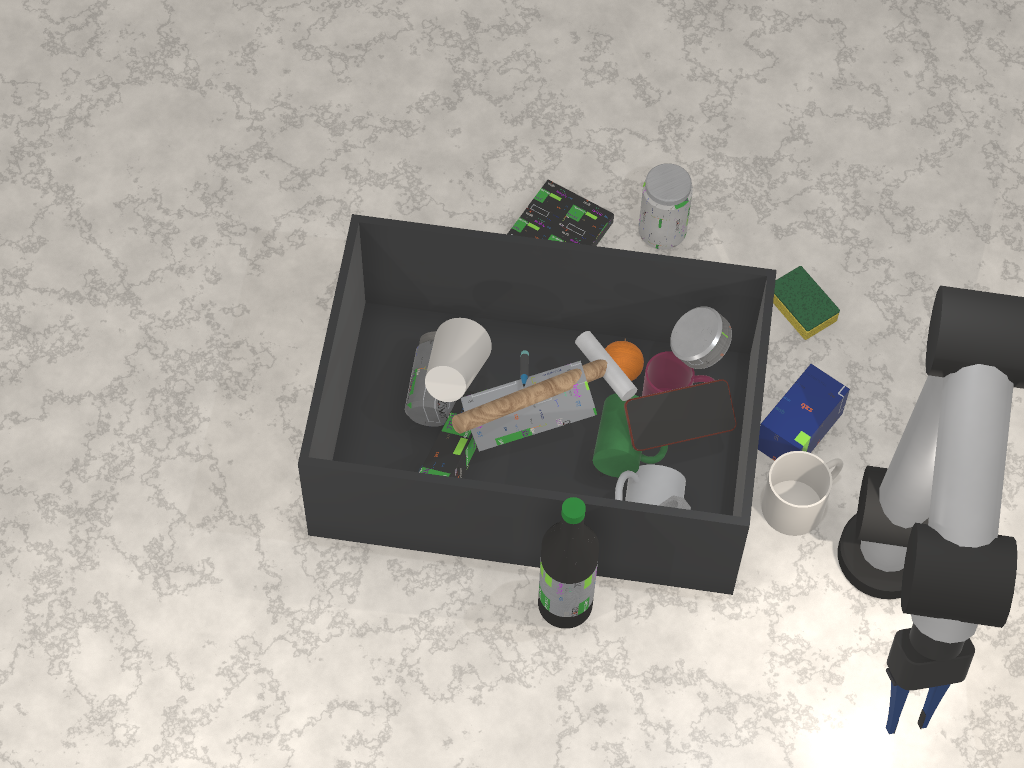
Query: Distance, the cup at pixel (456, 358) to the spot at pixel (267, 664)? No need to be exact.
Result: Estimated: 0.5 m.
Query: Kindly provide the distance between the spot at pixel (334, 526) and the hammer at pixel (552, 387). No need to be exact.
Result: 0.4 m
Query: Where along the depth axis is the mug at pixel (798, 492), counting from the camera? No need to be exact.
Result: Looks like 3.2 m.
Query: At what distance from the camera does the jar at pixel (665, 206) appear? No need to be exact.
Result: Maybe 3.3 m.
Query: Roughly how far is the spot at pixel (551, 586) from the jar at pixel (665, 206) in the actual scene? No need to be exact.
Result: Roughly 0.6 m in a straight line.
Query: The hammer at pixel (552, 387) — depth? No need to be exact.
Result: Maybe 3.1 m.
